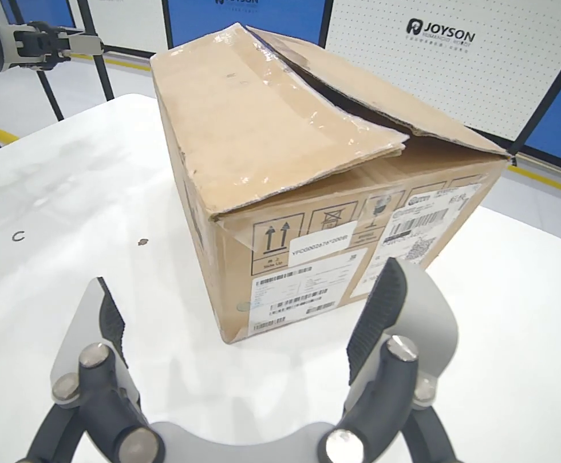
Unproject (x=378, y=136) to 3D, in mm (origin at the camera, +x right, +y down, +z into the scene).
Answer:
(58, -54, 175)

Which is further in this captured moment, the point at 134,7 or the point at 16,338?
the point at 134,7

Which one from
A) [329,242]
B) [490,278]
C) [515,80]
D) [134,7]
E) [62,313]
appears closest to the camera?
[329,242]

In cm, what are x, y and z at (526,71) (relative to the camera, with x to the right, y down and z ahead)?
(151.8, -98.9, 177.9)

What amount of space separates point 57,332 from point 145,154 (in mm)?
334

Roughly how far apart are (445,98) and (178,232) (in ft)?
7.68

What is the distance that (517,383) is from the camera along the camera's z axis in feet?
0.88

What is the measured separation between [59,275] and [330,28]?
241.7 cm

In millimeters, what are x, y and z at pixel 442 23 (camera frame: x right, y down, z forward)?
(1011, -1294, 1820)

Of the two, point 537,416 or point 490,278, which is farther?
point 490,278

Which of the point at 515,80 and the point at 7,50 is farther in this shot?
the point at 515,80

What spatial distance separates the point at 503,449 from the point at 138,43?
3649 millimetres

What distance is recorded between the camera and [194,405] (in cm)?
21.9

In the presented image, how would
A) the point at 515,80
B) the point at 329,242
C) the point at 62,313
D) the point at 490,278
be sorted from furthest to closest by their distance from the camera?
the point at 515,80 → the point at 490,278 → the point at 62,313 → the point at 329,242

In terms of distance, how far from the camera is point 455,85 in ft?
6.55

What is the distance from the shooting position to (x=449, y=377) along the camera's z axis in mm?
266

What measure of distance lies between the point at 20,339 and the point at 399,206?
0.36 m

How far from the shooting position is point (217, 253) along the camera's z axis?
0.17 meters

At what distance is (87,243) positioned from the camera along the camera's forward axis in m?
0.33

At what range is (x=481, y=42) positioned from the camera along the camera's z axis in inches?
70.63

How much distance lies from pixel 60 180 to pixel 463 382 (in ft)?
1.97

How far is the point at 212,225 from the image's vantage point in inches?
5.96

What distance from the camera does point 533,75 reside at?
5.829 feet
